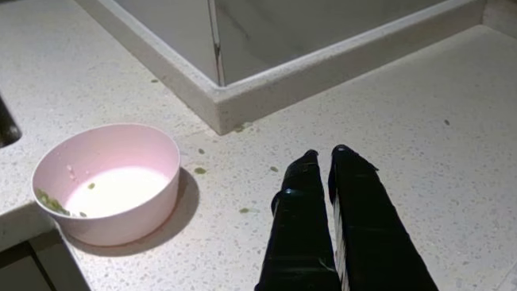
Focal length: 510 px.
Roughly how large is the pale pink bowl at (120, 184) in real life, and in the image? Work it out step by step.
Physical span: about 12.2 cm
Endpoints: (32, 184), (177, 184)
Span in the image = 177 - 32 = 145 px
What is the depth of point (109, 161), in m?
0.477
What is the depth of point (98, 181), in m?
0.476
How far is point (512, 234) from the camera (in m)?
0.418
